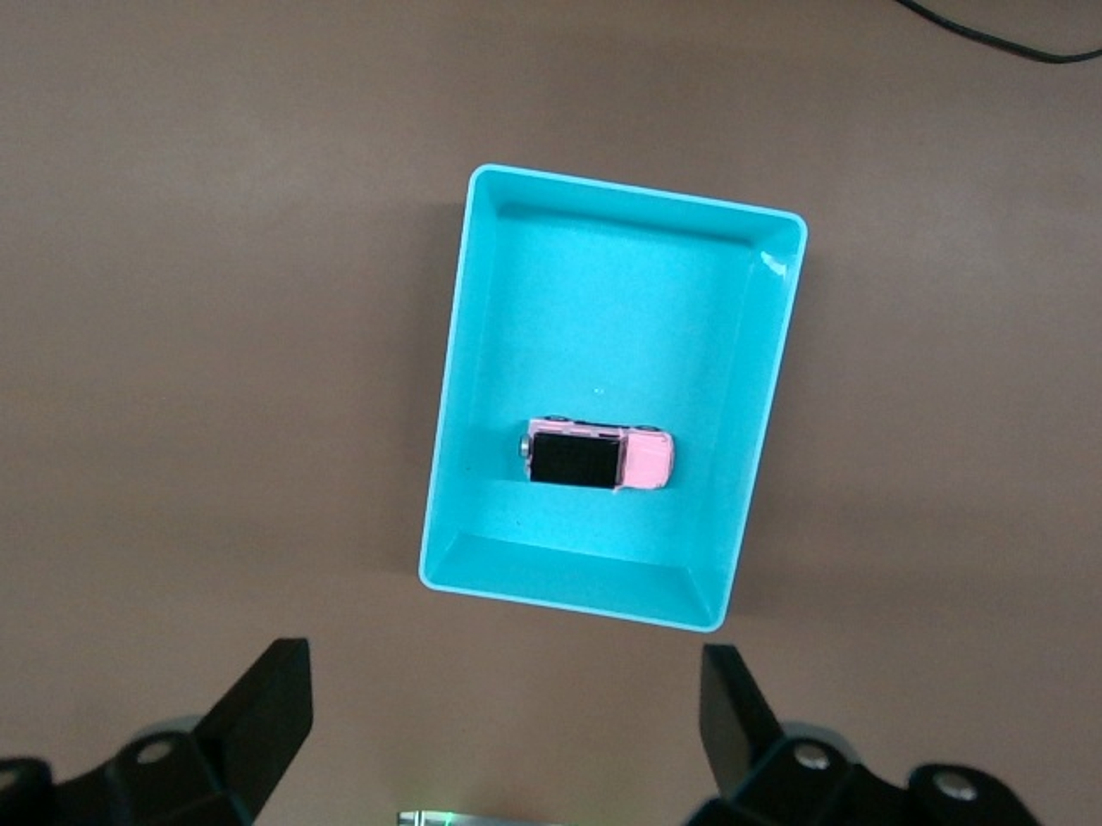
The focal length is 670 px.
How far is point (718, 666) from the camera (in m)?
0.134
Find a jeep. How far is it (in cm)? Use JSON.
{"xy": [598, 458], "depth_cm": 54.3}
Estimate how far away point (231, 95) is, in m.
0.555
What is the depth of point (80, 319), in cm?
59.1
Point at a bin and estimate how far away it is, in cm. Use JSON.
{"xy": [451, 394], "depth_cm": 50.8}
